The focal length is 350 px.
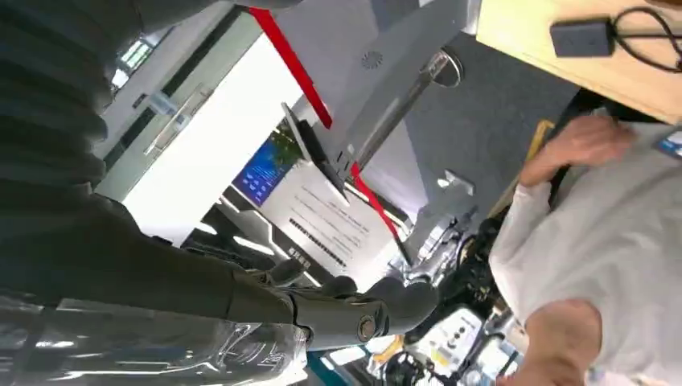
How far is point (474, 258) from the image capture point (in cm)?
186.8

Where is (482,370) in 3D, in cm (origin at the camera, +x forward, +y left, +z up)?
(192.3, -78.5, -97.0)

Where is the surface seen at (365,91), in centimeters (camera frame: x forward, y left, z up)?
(147.6, -10.3, 44.5)

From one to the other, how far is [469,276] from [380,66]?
1.191 metres

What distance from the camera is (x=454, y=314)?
6.192ft

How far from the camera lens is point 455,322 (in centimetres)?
187.2

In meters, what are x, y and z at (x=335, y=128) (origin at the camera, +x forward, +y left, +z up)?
(1.444, 0.022, 0.282)

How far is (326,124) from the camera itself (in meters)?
1.464

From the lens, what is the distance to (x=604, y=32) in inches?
16.94

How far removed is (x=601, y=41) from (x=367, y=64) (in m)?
1.168

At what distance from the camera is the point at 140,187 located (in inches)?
116.13

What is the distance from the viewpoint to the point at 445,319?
1895 mm

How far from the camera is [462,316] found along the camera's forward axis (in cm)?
187.3

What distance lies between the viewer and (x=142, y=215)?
3.084 metres
